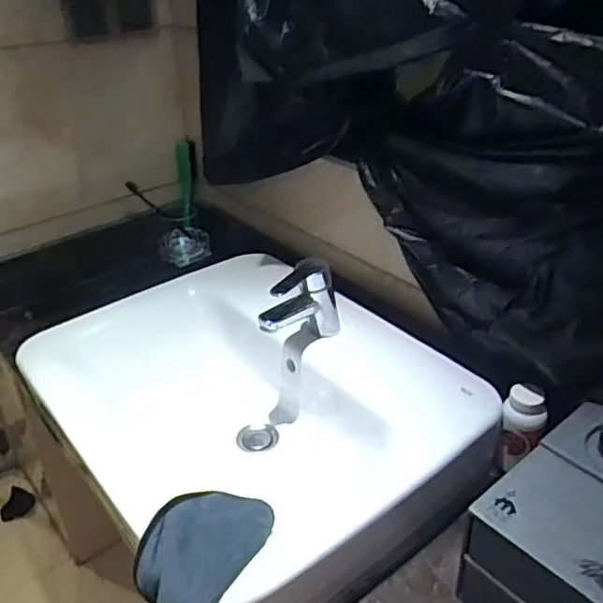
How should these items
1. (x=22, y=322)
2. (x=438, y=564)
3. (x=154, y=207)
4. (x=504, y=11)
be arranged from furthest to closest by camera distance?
(x=154, y=207)
(x=22, y=322)
(x=438, y=564)
(x=504, y=11)

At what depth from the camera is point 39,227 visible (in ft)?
3.757

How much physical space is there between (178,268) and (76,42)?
0.463 metres

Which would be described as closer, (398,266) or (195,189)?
(398,266)

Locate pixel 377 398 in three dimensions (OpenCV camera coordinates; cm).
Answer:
(10.6, 13.5, 86.1)

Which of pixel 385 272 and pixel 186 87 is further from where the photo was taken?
pixel 186 87

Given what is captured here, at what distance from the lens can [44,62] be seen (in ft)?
3.410

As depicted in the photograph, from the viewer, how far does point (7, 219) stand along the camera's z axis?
43.62 inches

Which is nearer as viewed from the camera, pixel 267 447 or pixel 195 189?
pixel 267 447

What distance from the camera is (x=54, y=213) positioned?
3.776ft

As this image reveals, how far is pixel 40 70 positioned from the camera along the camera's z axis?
3.423 ft

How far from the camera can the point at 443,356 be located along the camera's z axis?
0.802 meters

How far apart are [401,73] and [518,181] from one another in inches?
6.79

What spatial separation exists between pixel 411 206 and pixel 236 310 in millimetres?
357

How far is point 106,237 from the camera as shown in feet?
4.021

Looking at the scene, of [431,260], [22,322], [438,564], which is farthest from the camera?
[22,322]

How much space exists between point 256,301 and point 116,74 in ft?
1.665

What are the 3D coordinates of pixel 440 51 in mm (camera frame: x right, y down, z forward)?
(138, -248, 614)

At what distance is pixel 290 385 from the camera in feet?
2.932

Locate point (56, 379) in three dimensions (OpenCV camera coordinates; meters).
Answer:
(-0.361, 0.115, 0.911)

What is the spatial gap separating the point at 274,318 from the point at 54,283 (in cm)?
56.6

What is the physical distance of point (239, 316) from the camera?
98.3 centimetres

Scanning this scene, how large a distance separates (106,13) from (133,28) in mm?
60
